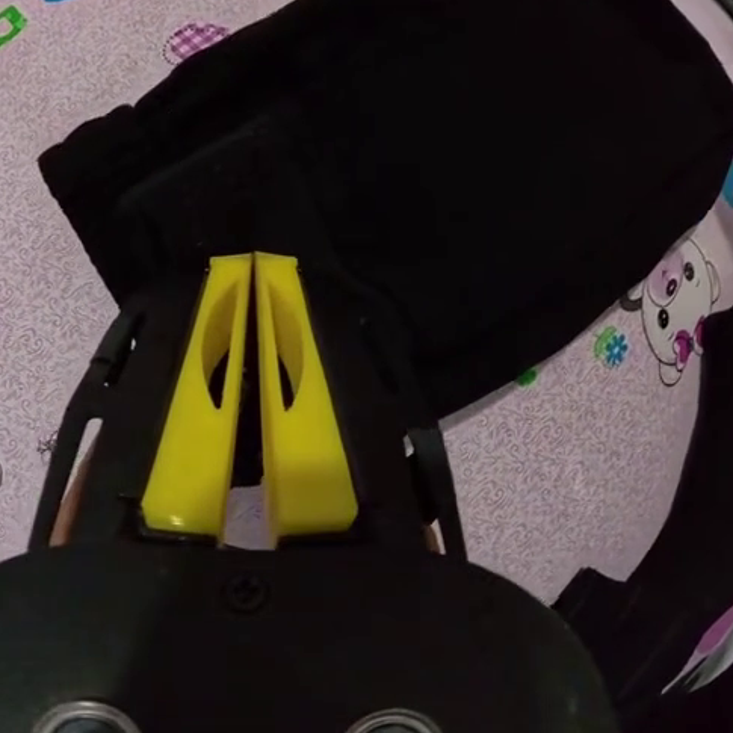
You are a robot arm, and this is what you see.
Where along the depth axis is the spot at (513, 411), counting from the camera (inches)?
Answer: approx. 11.3 inches
What's the depth of the spot at (256, 649) in this frame (inches)?
Answer: approx. 1.9 inches
How far off is the spot at (516, 541) from whoever took this picture (inches)?
Answer: approx. 11.6 inches
Can you tell how far the spot at (30, 56) is from the camera (inches)?
Answer: approx. 7.8 inches
Tell me how far into the scene the spot at (47, 301) sits, measured from the camera. In inches, please.
Answer: approx. 8.6 inches
depth of the spot at (46, 215)
In inches, please.
Answer: approx. 8.4 inches
How far off is the spot at (35, 310) from whoever took this picture (inches)?
Answer: approx. 8.6 inches
